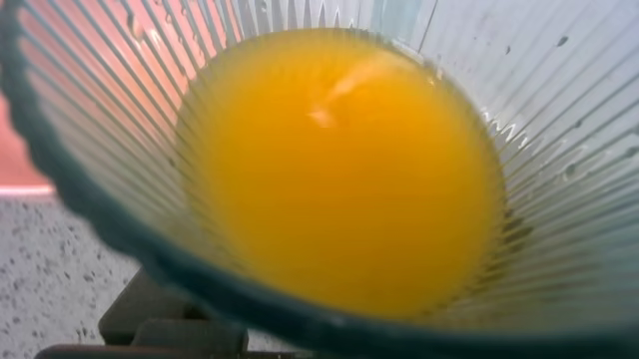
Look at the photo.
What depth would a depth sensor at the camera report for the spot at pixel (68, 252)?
about 19.1 cm

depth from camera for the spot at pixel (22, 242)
about 18.6 cm

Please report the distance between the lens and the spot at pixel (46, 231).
about 19.2 cm

